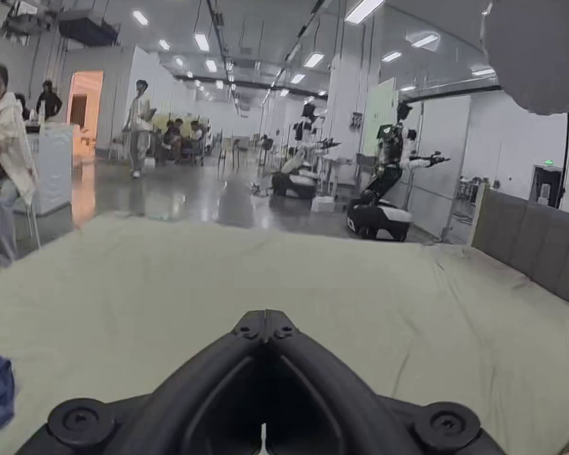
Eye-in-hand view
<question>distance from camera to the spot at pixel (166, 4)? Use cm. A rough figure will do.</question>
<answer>561 cm.</answer>
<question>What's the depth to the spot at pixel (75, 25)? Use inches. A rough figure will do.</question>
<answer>142 in from the camera.</answer>
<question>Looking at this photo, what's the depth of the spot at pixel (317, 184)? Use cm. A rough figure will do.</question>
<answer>484 cm or so.</answer>
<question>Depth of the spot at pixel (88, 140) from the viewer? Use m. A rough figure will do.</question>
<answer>5.86 m.</answer>
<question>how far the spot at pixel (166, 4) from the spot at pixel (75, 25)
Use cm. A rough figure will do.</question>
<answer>That's roughly 321 cm.</answer>
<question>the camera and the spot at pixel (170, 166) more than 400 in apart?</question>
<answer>Nope.</answer>
